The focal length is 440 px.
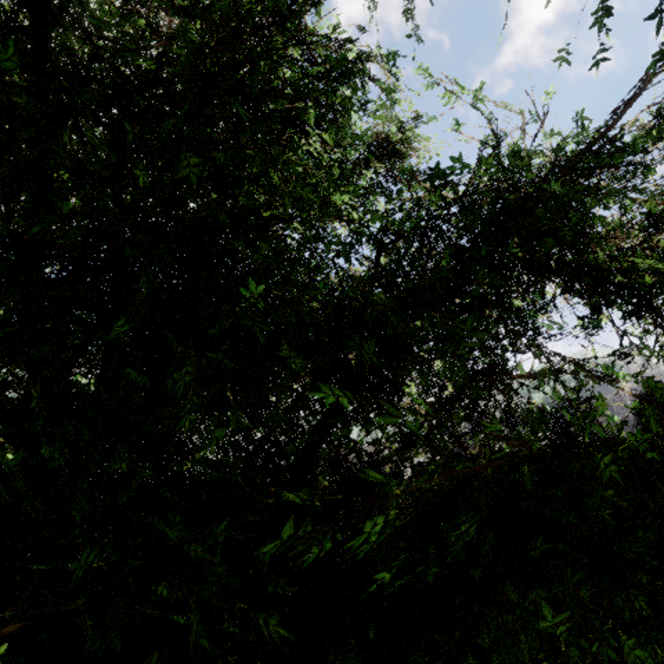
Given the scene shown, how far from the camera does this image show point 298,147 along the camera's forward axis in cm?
214

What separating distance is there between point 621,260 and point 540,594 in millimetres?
2473

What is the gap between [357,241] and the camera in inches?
105

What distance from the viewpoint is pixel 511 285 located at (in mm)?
3406

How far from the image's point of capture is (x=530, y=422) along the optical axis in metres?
1.89

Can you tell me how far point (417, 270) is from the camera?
239 centimetres

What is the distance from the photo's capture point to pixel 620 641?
1762 millimetres

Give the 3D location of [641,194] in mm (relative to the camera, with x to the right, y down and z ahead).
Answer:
(1523, -684, 2199)

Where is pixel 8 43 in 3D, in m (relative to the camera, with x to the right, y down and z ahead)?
(-1.04, -0.93, 1.34)

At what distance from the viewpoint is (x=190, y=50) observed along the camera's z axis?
1.64 metres

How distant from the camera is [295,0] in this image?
1.57 m

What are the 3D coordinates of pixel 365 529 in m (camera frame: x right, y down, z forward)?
(0.08, 0.49, 1.15)

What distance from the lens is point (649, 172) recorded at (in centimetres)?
214
